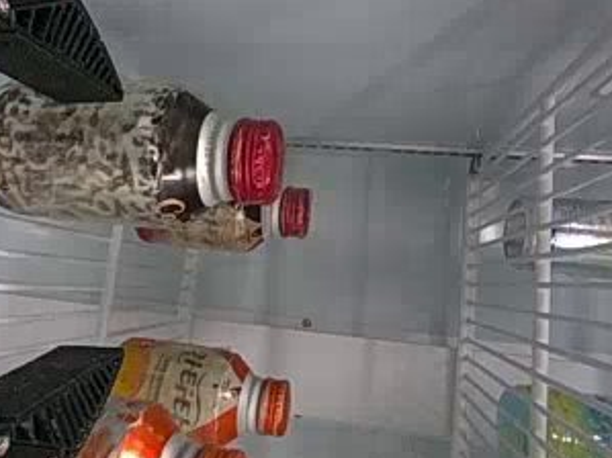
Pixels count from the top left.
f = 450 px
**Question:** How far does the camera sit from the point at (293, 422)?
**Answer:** 45.4 cm

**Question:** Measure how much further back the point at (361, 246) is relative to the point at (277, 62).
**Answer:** 17.7 cm

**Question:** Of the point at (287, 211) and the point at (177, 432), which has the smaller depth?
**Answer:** the point at (177, 432)

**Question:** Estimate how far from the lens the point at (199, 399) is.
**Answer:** 29.0 cm

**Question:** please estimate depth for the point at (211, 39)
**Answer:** 27.0 cm

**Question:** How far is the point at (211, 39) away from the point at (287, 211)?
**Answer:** 12.4 cm

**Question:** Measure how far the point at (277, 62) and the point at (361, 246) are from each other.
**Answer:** 23.3 cm

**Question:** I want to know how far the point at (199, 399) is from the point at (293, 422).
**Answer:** 19.3 cm

